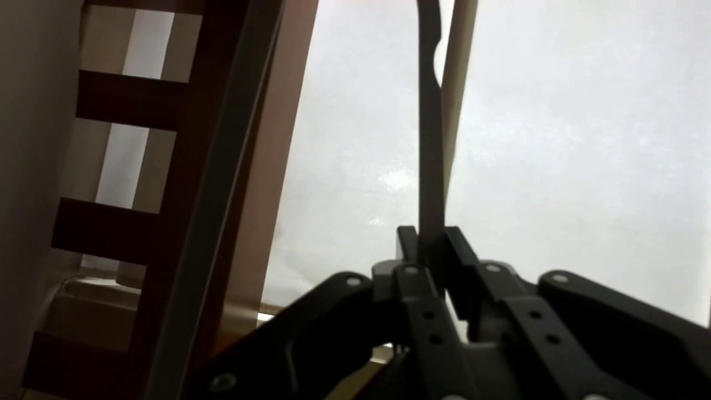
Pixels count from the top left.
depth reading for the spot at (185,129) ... 11.7in
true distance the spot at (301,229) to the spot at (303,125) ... 3.6in
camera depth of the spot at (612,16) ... 13.6in
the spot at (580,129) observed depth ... 13.3in
